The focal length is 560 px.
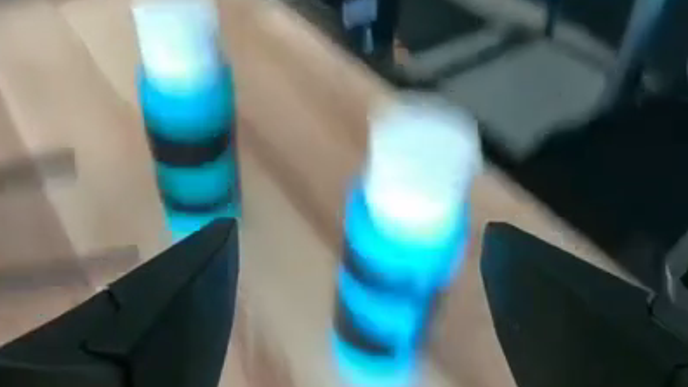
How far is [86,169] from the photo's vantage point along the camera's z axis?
0.26 m

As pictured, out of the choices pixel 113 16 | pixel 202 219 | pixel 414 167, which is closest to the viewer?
pixel 414 167

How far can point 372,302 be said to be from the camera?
6.51 inches

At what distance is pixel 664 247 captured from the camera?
0.23 meters

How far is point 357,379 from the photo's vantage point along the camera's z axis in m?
0.20

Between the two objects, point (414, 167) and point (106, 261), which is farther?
point (106, 261)

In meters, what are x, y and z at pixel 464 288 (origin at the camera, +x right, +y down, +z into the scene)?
(0.047, 0.037, 0.228)

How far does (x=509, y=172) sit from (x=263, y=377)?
15.4cm

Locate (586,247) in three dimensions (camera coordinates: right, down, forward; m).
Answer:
(0.103, 0.023, 0.247)

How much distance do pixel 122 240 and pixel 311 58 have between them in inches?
6.35

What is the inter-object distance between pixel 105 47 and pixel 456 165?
10.71 inches

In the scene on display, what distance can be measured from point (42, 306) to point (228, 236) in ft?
0.49

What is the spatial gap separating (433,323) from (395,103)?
135 mm

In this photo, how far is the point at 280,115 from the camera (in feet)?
0.97

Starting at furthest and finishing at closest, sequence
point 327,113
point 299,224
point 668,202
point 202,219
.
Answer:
point 668,202 → point 327,113 → point 299,224 → point 202,219

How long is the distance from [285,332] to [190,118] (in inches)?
3.34

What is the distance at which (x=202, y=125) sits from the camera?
188 mm

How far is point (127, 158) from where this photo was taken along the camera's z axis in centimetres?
26.5

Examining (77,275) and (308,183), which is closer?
(77,275)

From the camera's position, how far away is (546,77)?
6.123 feet

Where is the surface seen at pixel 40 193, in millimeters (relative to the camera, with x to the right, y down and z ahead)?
(-137, 0, 246)

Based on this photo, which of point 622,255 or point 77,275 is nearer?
point 77,275

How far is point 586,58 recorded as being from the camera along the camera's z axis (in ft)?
6.45
